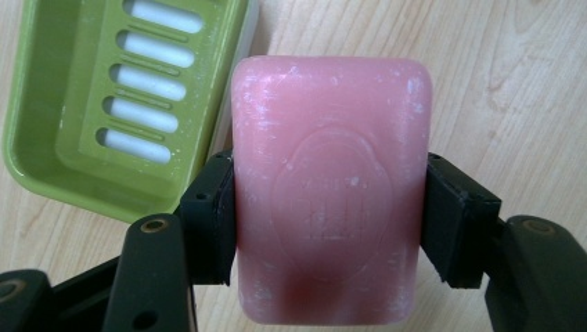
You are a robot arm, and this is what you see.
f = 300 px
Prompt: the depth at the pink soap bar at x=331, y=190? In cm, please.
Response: 6.8 cm.

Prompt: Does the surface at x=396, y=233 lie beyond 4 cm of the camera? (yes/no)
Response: Yes.

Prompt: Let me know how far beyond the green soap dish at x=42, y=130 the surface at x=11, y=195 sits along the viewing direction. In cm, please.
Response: 3.4 cm.

